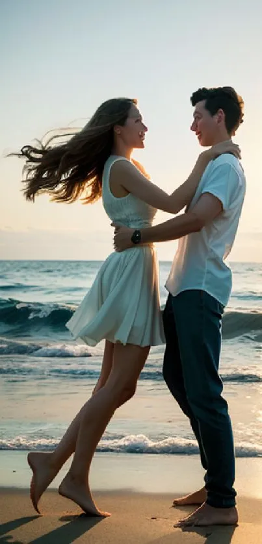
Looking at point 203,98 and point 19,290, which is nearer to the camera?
point 203,98

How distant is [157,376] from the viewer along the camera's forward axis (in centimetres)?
874

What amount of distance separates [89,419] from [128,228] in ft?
2.60

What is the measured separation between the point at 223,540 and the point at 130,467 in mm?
1569

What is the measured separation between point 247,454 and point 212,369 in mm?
1768

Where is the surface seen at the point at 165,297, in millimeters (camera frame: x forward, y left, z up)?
(21359, -832, -620)

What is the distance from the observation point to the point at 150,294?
367cm

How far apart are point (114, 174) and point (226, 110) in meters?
0.53

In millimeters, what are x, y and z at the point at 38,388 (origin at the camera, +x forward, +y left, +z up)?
(7883, 829, -1040)

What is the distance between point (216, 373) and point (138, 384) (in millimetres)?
4709

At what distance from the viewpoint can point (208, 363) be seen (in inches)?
135

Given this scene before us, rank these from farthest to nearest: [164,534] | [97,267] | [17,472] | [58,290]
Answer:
[97,267]
[58,290]
[17,472]
[164,534]

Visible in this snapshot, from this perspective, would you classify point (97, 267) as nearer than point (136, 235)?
No

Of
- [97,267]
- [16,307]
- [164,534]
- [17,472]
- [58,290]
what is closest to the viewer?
[164,534]

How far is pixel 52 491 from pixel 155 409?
2.55 metres

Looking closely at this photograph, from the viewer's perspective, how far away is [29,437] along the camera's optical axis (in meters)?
5.44

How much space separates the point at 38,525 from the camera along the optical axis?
337 centimetres

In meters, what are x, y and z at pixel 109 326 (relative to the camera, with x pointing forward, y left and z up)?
(3.65, 0.09, -0.22)

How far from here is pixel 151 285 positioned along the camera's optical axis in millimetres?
3674

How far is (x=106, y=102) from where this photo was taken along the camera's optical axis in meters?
3.82

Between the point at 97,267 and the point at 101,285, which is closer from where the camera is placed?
the point at 101,285

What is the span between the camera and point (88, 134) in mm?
3756

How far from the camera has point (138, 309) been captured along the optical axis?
11.9 feet
